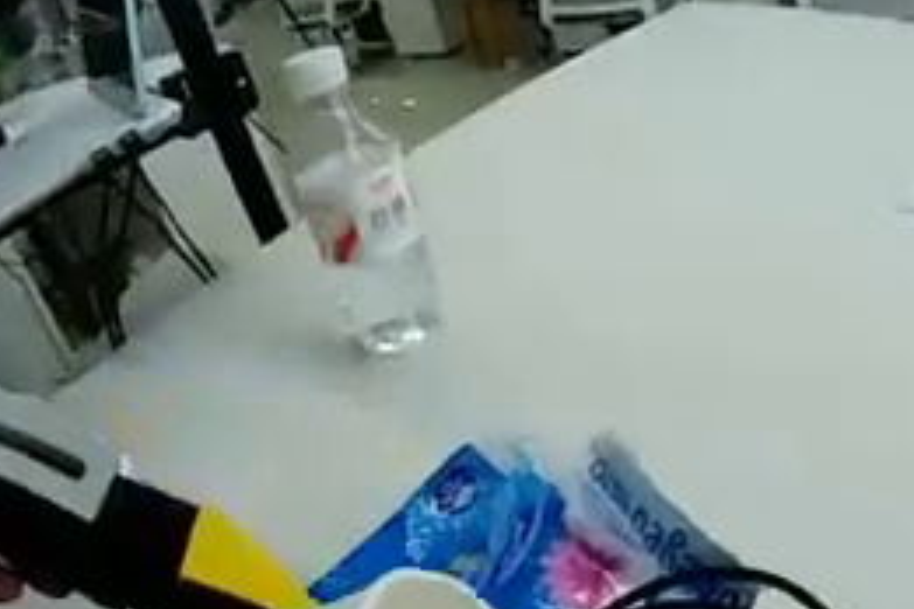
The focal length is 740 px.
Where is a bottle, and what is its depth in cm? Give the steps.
Position in the image: (351, 187)
Opposite edges: (302, 215), (407, 187)
Span in the image = √((407 - 302)² + (215 - 187)²) = 109 px
Actual span ≈ 5.7 cm
Depth = focal length · actual span / span in the image = 740 · 5.7 / 109 = 38.7 cm
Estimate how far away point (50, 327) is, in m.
1.674
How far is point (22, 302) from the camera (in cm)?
160.1
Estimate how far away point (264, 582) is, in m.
0.165
